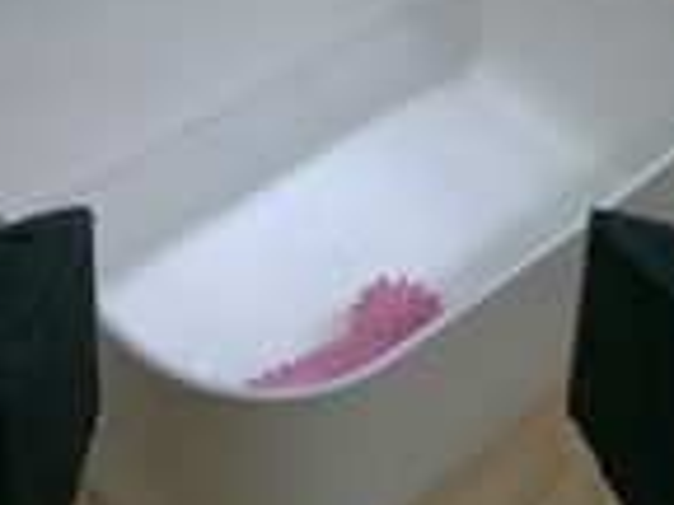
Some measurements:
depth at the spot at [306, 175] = 0.393 m
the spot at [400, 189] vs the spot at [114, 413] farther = the spot at [400, 189]
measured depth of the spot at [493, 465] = 0.337 m
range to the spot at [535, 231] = 0.392 m
